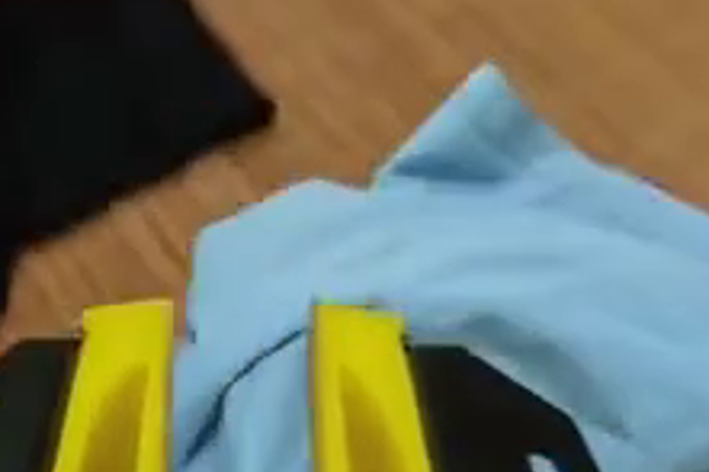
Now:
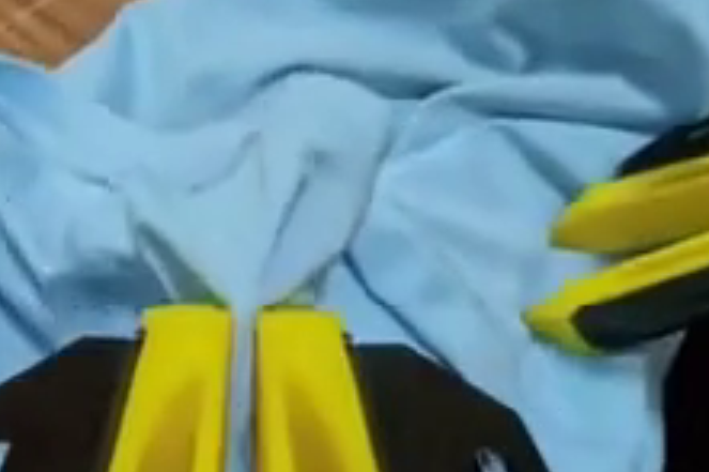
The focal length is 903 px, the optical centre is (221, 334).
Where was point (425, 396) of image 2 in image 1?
moved
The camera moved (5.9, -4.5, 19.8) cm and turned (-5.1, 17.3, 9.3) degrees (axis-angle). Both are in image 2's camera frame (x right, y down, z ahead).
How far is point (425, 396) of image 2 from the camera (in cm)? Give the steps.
Same point in image 1: it moved, so can't triangulate
Depth ≈ 10.7 cm
